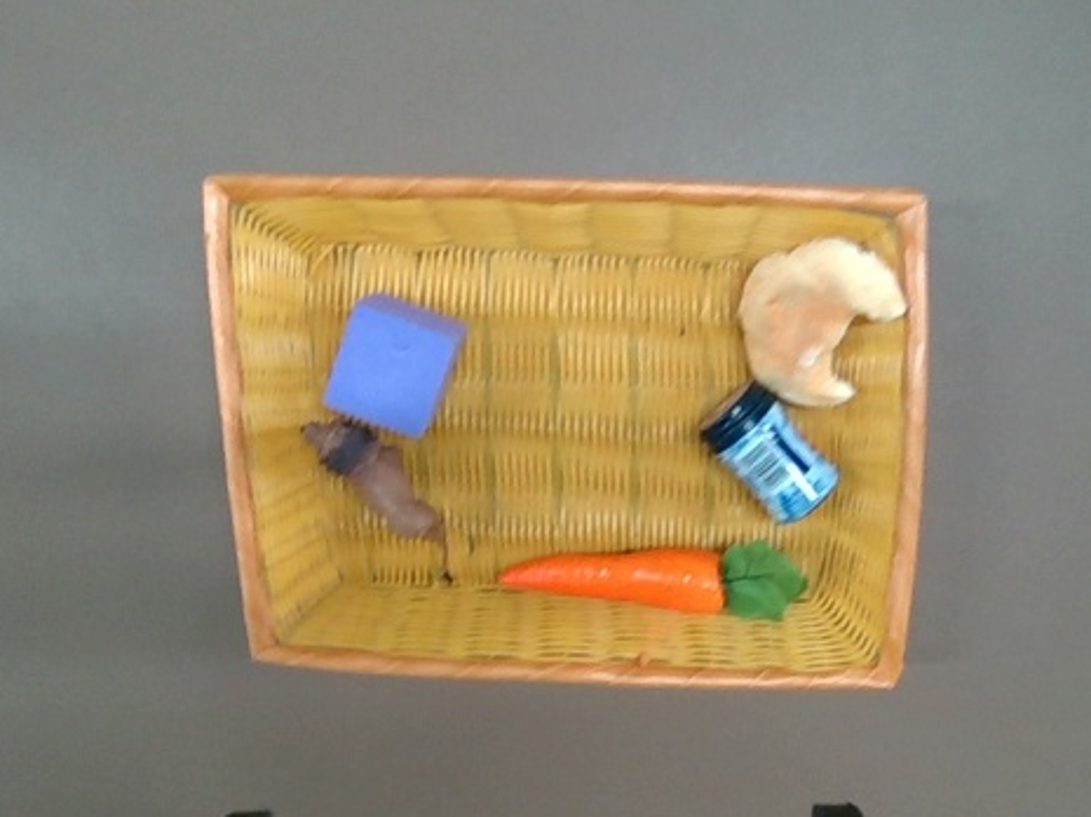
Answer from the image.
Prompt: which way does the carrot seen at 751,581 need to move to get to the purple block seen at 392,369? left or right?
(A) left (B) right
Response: (A)

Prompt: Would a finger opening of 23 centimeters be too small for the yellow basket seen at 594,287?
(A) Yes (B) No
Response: (A)

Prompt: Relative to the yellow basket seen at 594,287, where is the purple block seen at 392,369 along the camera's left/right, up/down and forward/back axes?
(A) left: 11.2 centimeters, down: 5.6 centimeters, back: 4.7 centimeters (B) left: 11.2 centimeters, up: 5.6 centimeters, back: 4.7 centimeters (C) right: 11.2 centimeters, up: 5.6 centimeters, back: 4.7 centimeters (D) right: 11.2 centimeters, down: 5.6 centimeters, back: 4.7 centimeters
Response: (A)

